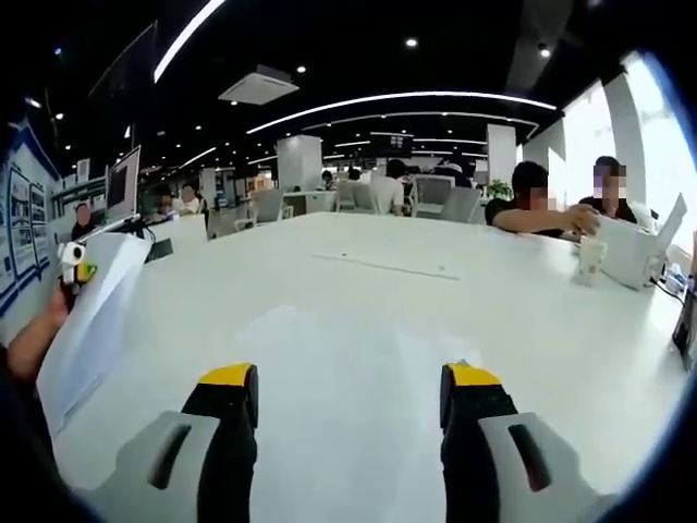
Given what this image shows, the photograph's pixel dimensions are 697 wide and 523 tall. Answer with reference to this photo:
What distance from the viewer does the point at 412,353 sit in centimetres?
19.9

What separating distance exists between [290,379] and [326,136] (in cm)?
645.6

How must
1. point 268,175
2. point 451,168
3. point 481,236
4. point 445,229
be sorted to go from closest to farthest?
point 481,236, point 445,229, point 451,168, point 268,175

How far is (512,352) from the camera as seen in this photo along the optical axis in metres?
0.18

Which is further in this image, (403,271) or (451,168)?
(451,168)

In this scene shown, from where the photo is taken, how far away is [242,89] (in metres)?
2.27

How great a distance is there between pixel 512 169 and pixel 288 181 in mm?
5678

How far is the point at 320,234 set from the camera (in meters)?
0.68

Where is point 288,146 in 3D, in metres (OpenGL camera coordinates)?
(-1.623, 3.142, -5.401)

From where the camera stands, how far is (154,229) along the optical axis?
1389 mm

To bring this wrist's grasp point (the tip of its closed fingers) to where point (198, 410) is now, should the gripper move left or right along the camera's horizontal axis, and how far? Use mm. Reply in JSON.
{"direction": "left", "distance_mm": 68}

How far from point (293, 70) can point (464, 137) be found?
15.796 feet

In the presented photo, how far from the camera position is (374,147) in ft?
8.85

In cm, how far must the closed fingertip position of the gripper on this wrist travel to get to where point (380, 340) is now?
9.9

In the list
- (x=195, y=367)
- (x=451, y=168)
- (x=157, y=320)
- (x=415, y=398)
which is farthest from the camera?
(x=451, y=168)

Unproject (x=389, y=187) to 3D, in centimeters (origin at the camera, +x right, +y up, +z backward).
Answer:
(43.2, 81.9, -234.4)

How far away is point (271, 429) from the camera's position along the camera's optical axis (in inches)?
4.85

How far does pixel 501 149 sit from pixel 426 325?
5735 mm

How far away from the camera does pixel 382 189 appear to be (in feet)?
7.65

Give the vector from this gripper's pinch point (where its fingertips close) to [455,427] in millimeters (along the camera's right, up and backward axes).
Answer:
(27, -3, 67)

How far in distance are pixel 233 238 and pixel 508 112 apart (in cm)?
575.0

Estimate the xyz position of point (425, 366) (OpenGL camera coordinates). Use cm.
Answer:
(6.8, -9.1, -18.1)

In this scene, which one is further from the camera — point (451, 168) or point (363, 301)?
point (451, 168)

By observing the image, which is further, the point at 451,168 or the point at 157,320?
the point at 451,168

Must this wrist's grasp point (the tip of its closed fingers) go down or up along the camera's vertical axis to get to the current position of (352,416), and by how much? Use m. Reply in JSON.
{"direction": "down", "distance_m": 0.053}

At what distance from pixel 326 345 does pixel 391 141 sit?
118.51 inches

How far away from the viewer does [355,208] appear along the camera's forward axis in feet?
8.90
